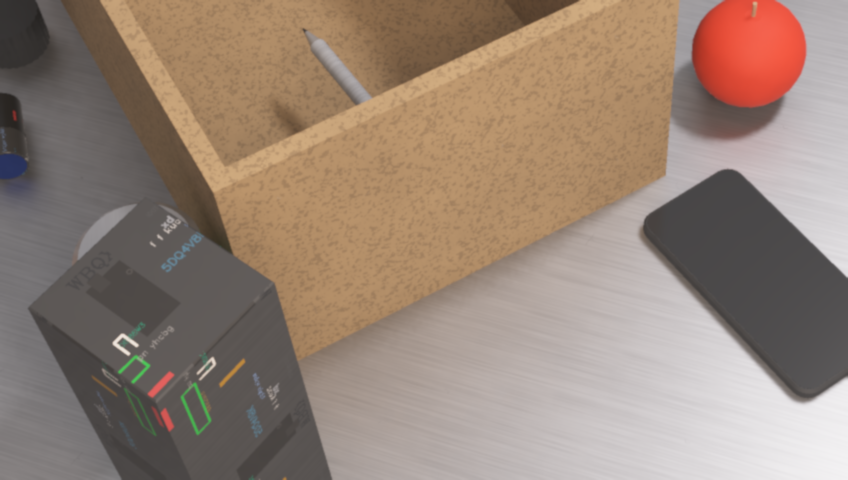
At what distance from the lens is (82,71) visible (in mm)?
1001

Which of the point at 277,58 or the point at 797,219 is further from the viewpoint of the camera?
the point at 277,58

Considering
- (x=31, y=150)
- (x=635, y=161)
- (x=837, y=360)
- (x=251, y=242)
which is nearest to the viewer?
(x=251, y=242)

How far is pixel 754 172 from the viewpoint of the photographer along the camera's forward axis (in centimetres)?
91.1

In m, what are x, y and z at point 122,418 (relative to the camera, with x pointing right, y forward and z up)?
(-0.131, 0.671, -0.078)

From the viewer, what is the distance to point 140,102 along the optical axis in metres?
0.848

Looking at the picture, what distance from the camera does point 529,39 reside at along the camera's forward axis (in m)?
0.759

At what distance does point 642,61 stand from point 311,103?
9.38 inches

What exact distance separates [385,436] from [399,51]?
0.894 ft

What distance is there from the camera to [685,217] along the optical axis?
887mm

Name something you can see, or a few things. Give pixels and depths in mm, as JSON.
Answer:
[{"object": "pen", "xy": [337, 69], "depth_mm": 911}]

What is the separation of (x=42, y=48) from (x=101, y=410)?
39.4cm

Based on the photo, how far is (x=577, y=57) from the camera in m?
0.785

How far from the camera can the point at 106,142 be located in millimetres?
965

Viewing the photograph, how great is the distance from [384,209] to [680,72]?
0.257m

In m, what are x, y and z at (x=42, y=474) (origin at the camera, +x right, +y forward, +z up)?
(-0.206, 0.836, -0.127)

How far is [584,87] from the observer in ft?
2.649
